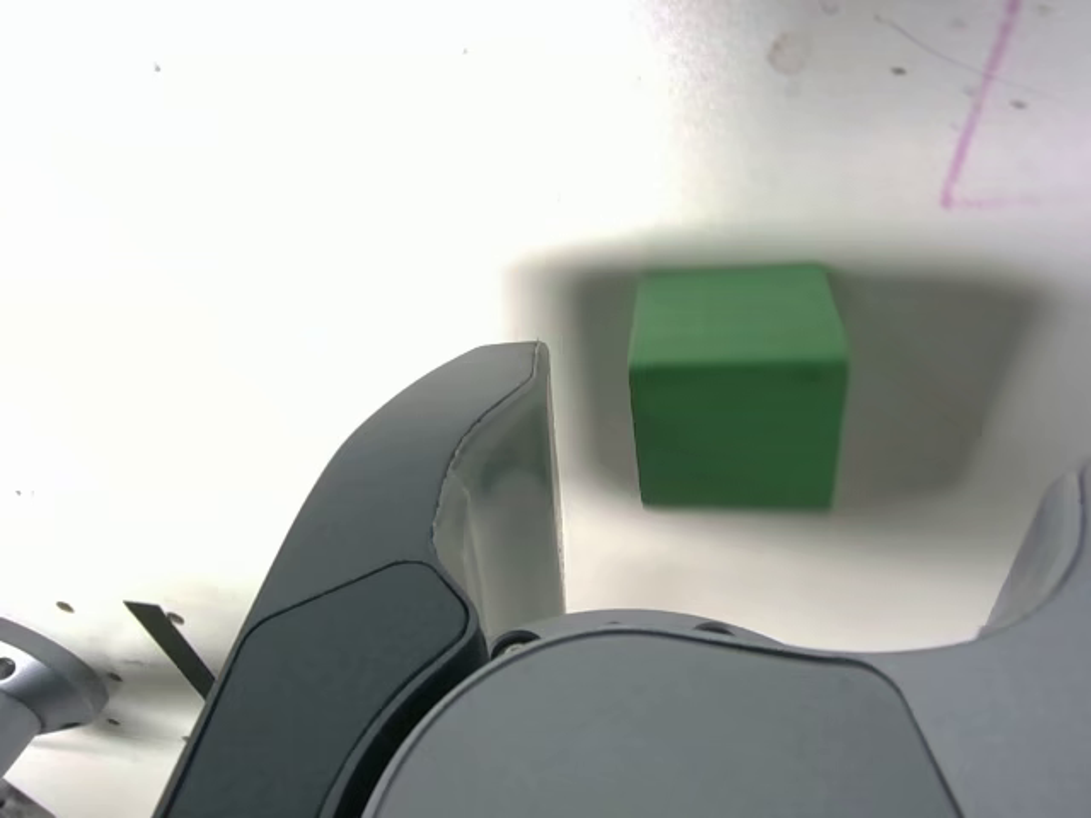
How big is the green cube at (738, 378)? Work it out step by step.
True span ≈ 5.2 cm
Edge pixels: (738, 270), (738, 505)
Apparent span = 505 - 270 = 235 px
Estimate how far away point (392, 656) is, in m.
0.07
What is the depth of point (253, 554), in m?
0.27
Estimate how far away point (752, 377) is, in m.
0.12
